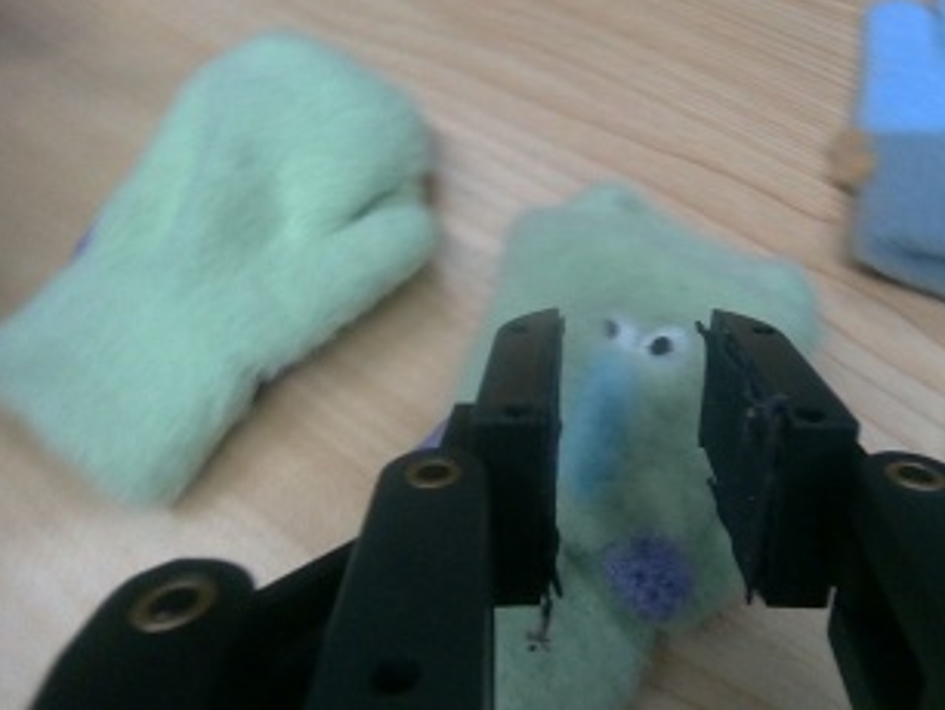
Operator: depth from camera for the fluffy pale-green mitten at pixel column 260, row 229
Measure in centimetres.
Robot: Approx. 15.3 centimetres
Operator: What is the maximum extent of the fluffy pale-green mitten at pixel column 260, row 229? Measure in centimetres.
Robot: Approx. 10.7 centimetres
